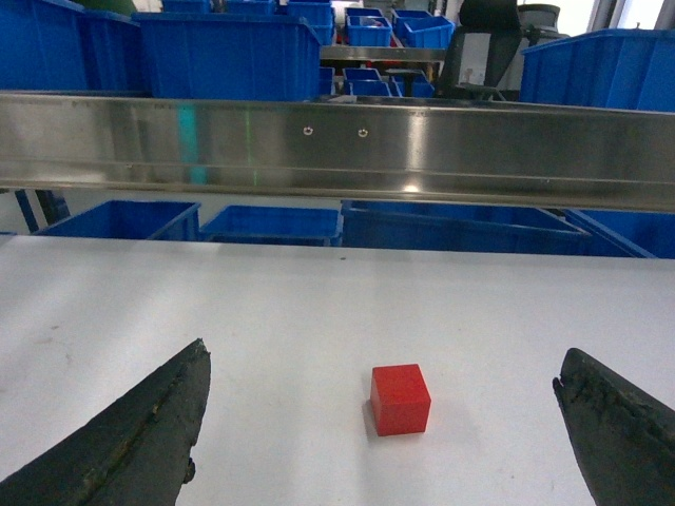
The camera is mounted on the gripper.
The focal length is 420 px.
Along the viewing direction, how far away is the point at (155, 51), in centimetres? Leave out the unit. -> 87.7
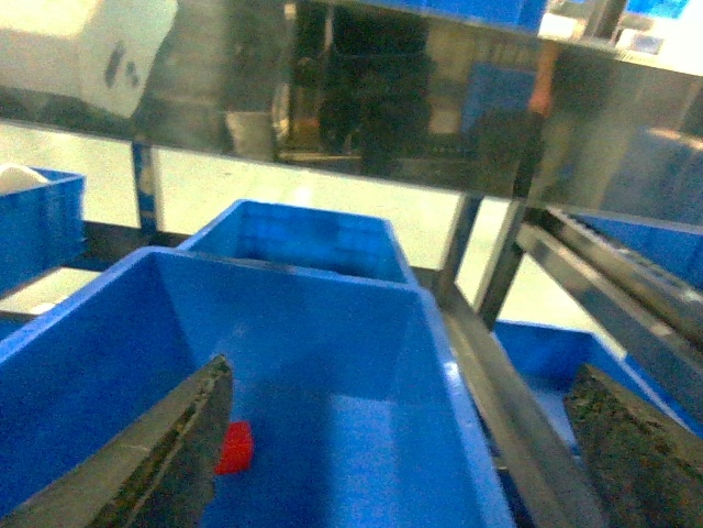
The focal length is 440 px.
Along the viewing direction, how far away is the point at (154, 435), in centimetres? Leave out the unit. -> 7.1
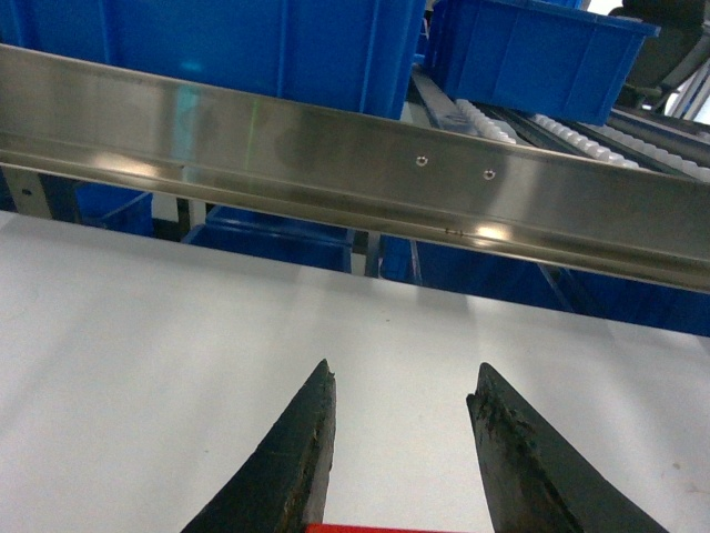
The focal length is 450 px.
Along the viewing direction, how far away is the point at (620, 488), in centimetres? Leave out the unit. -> 34.2
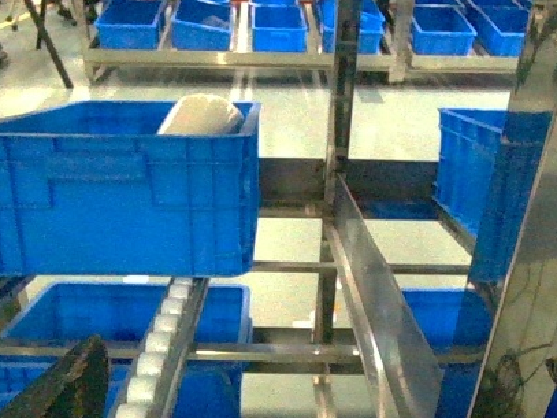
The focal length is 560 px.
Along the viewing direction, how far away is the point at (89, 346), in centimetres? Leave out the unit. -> 9.3
